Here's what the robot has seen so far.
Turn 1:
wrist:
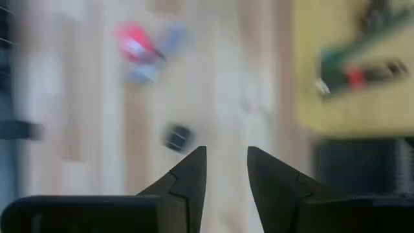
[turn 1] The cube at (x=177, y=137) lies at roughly 27 cm from the camera.
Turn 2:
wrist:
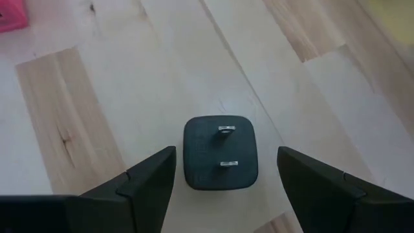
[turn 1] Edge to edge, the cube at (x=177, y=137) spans 3 cm.
